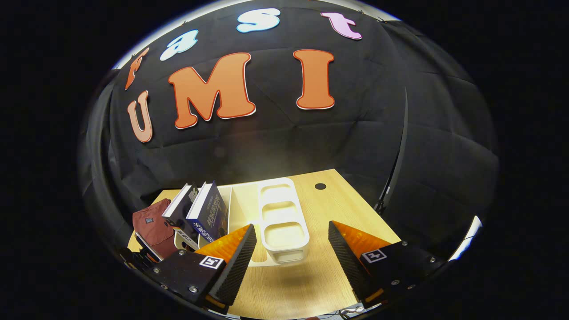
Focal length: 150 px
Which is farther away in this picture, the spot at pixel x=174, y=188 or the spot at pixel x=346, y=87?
spot at pixel x=174, y=188
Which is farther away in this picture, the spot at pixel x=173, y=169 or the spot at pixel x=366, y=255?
spot at pixel x=173, y=169
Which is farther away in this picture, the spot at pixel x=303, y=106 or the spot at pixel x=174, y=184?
spot at pixel x=174, y=184
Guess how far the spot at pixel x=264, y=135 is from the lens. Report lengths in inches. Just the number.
21.8
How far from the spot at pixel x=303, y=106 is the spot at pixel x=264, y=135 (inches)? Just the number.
7.8
